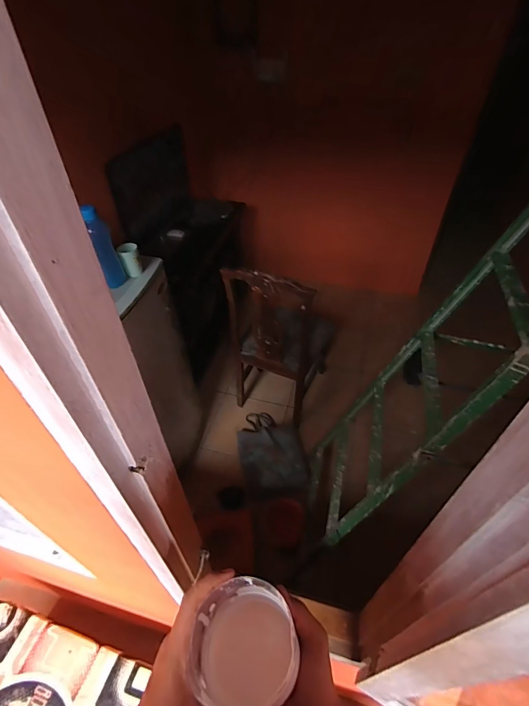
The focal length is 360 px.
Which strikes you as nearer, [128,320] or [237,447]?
[128,320]

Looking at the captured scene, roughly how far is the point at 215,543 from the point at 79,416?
1671mm

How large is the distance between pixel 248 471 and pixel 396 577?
1.311m

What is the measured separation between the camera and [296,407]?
6.526 feet

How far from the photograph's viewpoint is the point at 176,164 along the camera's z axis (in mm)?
2059

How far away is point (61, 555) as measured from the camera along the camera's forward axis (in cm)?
94.3

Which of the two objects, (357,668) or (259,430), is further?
(259,430)

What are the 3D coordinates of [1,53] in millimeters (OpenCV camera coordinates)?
(-155, -176, 215)

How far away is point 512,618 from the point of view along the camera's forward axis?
11.14 inches

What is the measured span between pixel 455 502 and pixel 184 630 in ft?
1.026

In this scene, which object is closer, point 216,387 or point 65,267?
point 65,267

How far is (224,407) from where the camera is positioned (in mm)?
2177

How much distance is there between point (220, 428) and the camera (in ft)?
6.976

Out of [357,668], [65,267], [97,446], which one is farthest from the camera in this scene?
[357,668]

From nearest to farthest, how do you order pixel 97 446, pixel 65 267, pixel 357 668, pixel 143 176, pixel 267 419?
pixel 65 267
pixel 97 446
pixel 357 668
pixel 143 176
pixel 267 419

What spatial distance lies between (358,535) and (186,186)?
83.27 inches

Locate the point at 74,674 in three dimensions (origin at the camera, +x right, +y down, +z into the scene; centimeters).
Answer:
(-55.4, 93.8, 106.3)

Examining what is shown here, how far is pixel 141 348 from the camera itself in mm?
1339

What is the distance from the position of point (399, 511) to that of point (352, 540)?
24.0cm

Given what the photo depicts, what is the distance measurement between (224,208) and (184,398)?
1.273 m

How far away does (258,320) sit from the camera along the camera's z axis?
1780 mm

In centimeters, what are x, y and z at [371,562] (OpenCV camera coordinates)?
(40.8, 80.0, 139.2)

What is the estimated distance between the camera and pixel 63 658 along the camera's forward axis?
110.9 centimetres
